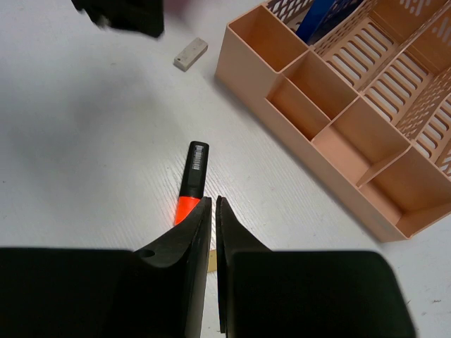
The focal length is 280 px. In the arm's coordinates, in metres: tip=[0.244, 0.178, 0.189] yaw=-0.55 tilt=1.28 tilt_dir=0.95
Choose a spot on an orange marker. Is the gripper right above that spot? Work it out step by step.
Orange marker: pixel (194, 174)
Going straight down, the gripper lands at: (187, 244)
Error right in the picture ≈ 0.004 m
Error up in the picture ≈ 0.078 m
Picture right, in the arm's axes = (cos(yaw), sin(yaw)) = (cos(-0.55), sin(-0.55)) = (0.853, -0.523)
Picture up, in the arm's axes = (-sin(yaw), cos(yaw)) = (0.523, 0.853)
Move = error right · picture right + error up · picture up = 0.004 · (0.853, -0.523) + 0.078 · (0.523, 0.853) = (0.044, 0.064) m
Goal = tip + move = (0.244, 0.178) + (0.044, 0.064) = (0.288, 0.242) m
Distance to move = √(0.044² + 0.064²) = 0.078 m
Lined up (within 0.02 m)? 0.078 ≥ 0.02, so no
